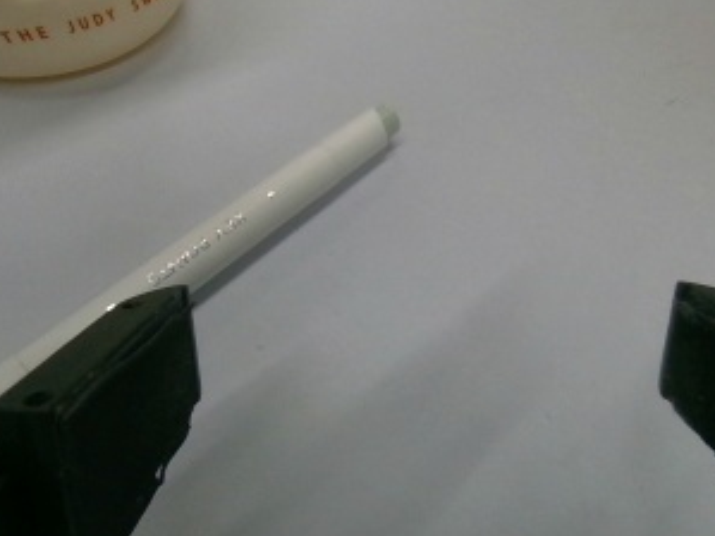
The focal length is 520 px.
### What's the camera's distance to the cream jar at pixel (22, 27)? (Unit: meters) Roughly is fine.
0.15m

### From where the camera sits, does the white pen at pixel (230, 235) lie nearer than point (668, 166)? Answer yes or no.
yes

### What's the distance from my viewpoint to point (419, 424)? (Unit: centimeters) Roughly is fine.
12cm

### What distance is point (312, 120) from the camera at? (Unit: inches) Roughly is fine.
7in

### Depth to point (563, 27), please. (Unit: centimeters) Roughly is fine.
21cm

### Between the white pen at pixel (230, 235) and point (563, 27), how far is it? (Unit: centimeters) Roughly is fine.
17cm

